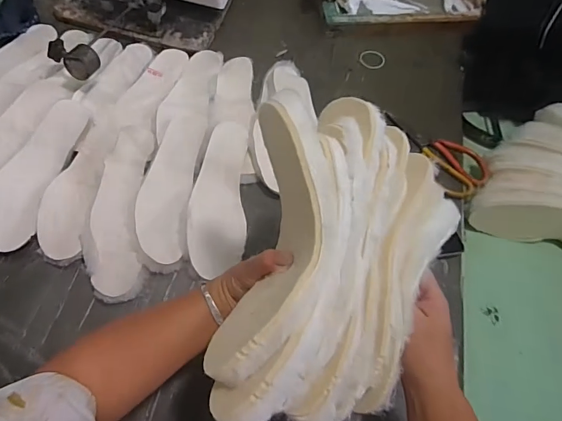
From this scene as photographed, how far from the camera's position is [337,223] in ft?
1.148

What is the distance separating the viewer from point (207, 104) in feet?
2.232

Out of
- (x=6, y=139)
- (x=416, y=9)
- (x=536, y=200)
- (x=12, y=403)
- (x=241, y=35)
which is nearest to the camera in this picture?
(x=12, y=403)

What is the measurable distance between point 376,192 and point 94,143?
45.1cm

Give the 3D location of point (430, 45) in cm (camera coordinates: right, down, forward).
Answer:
(28.7, -32.9, 82.2)

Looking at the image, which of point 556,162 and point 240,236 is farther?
point 556,162

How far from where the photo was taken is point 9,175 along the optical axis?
525 mm

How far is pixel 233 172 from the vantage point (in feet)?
2.001

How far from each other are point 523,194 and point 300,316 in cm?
48.5

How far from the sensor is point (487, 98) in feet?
2.861

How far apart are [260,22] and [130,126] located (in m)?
0.399

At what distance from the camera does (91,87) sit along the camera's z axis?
0.643 metres

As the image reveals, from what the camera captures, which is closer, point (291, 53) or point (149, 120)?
point (149, 120)

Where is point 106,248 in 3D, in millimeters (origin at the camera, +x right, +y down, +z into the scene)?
(-245, 53, 516)

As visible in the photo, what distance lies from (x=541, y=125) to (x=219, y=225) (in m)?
0.584

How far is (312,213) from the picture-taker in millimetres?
340

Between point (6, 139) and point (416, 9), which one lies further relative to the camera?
point (416, 9)

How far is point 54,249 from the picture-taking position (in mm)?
514

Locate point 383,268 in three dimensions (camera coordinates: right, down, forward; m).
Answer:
(0.093, 0.054, 0.388)

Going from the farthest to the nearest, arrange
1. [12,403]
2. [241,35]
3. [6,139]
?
[241,35], [6,139], [12,403]

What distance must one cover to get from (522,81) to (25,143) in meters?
0.885

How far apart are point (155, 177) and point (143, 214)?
2.60 inches

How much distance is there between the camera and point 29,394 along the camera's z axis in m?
0.295
